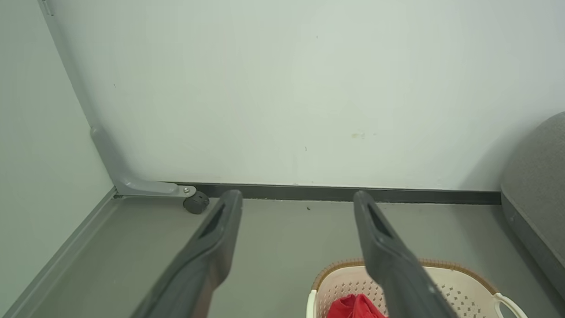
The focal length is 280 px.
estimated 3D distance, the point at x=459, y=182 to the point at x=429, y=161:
12.0 centimetres
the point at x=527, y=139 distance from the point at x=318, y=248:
53.6 centimetres
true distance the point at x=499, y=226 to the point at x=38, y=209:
104.8 centimetres
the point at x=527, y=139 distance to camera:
59.6 centimetres
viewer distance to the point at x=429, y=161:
69.8 centimetres
